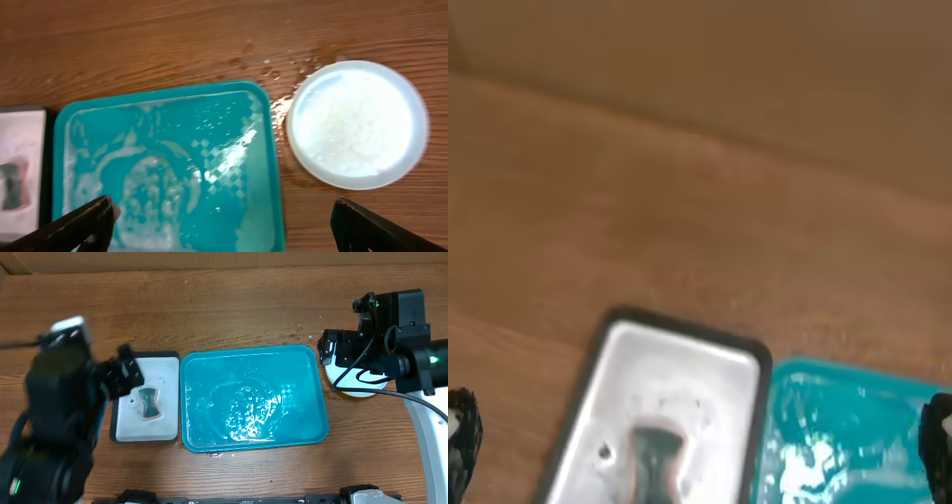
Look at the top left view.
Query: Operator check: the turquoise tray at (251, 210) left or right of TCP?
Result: Right.
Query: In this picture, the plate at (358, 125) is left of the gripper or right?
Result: Right.
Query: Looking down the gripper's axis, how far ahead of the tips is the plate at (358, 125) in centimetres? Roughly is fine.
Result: 24 centimetres.
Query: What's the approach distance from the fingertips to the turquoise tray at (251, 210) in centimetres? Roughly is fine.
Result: 20 centimetres.
